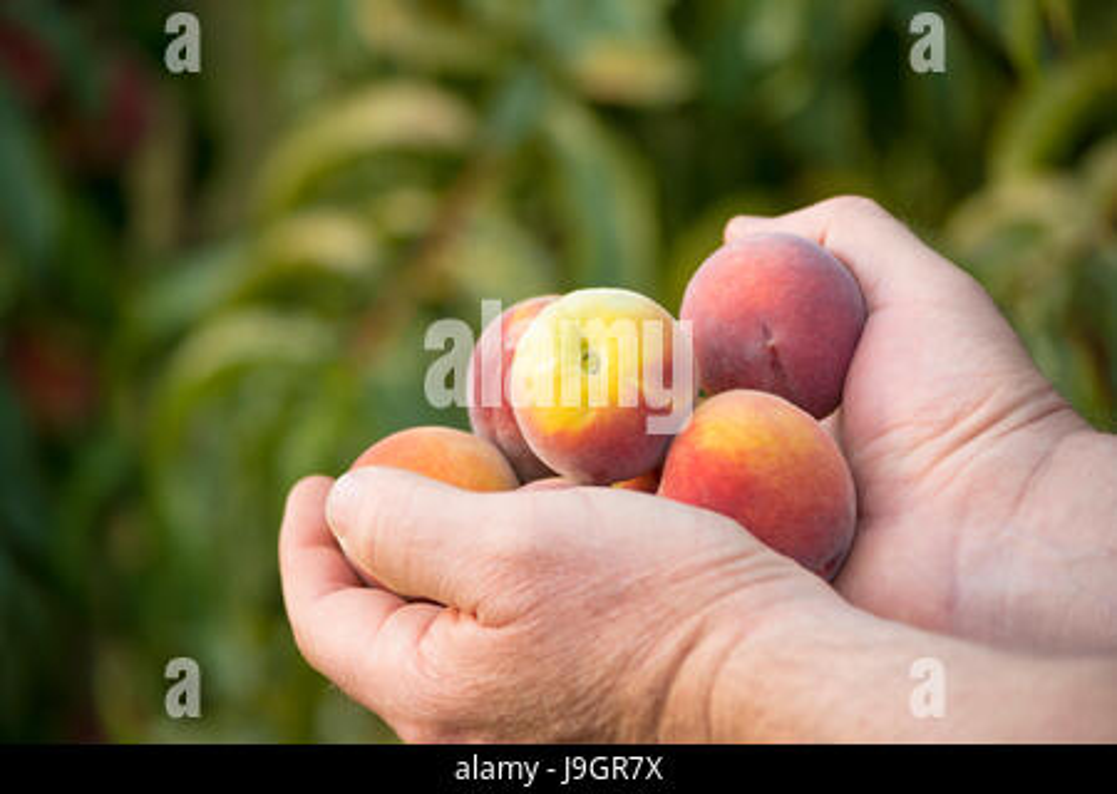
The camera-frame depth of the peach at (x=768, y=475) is 0.657m.
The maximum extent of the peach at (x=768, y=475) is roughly 0.060m.
